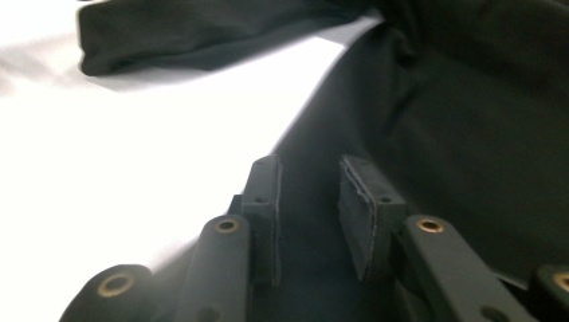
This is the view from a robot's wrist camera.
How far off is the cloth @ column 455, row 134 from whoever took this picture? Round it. 11 centimeters.
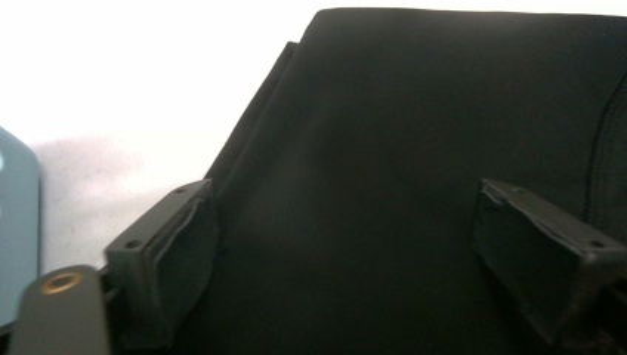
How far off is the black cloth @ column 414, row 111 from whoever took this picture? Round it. 15 centimeters.
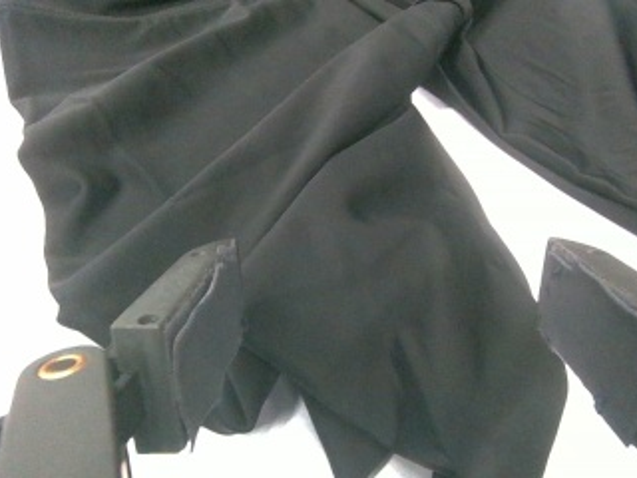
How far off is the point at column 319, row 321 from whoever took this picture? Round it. 13 centimeters.
